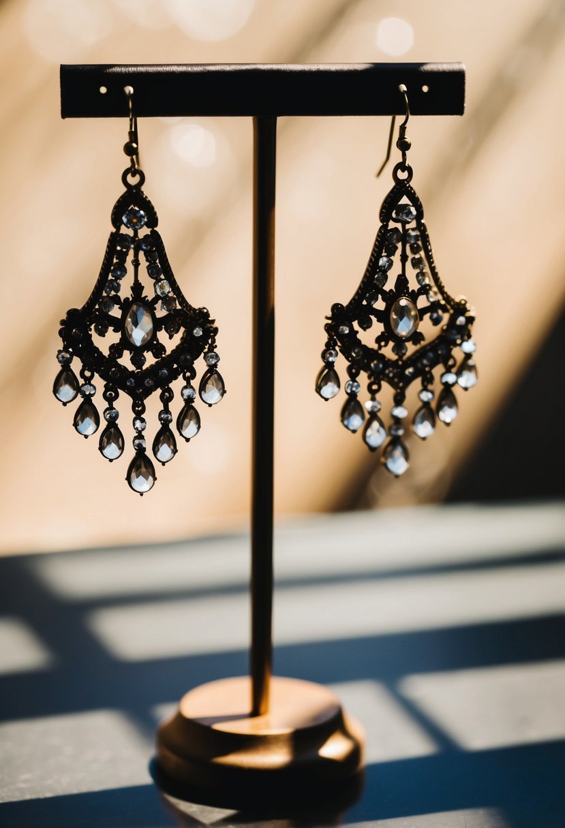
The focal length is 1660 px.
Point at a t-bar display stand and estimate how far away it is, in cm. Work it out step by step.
Location: (260, 704)
Edges: (260, 798), (264, 68)
Apparent span = sqrt((264 - 260)**2 + (798 - 68)**2) = 730 px
Actual span ~ 13.2 cm
Depth = focal length * actual span / apparent span = 1660 * 13.2 / 730 = 30.0 cm
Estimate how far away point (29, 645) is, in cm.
36.9
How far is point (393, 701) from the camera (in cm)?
34.2
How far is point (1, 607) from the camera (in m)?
0.391
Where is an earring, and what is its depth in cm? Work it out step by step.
Location: (135, 338)
Edges: (129, 89), (142, 494)
Apparent span = sqrt((142 - 129)**2 + (494 - 89)**2) = 405 px
Actual span ~ 6.9 cm
Depth = focal length * actual span / apparent span = 1660 * 6.9 / 405 = 28.3 cm
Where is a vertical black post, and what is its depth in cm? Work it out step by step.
Location: (264, 416)
Edges: (260, 713), (264, 118)
Apparent span = sqrt((264 - 260)**2 + (713 - 118)**2) = 595 px
Actual span ~ 10.9 cm
Depth = focal length * actual span / apparent span = 1660 * 10.9 / 595 = 30.4 cm
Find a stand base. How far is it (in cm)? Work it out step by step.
Location: (260, 744)
Edges: (158, 746), (364, 739)
Apparent span = sqrt((364 - 158)**2 + (746 - 739)**2) = 206 px
Actual span ~ 3.8 cm
Depth = focal length * actual span / apparent span = 1660 * 3.8 / 206 = 30.6 cm
